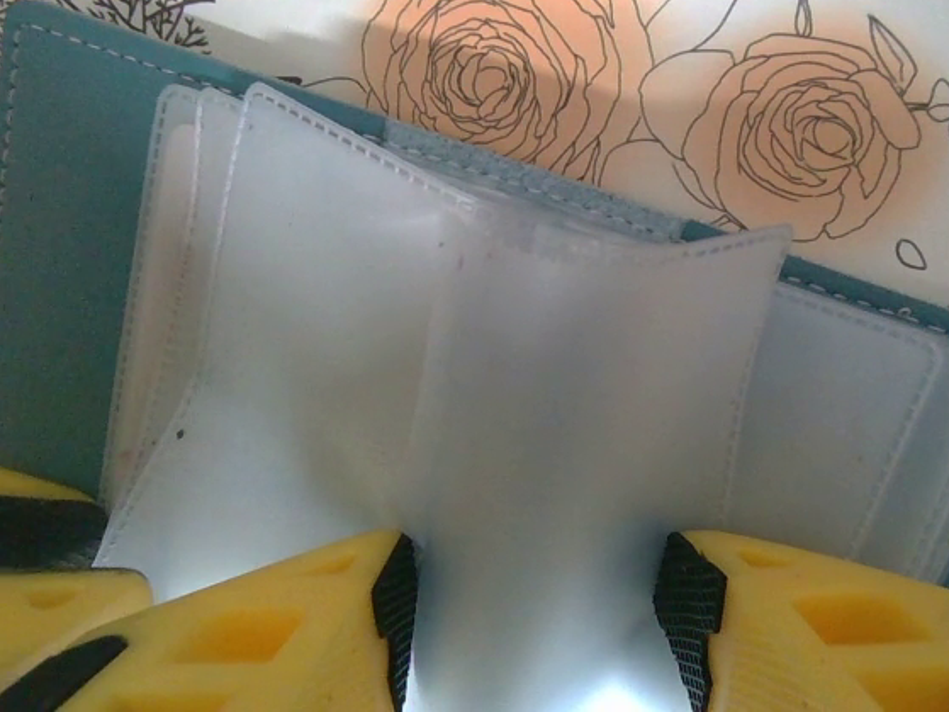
To aim at the card holder at pixel (60, 288), where should the TCP go, across and up or down?
Answer: left: 2.9 inches and up: 1.3 inches
Would the card holder at pixel (60, 288) remain out ahead of the end effector after it moves 2 inches forward? True or false?
Answer: false
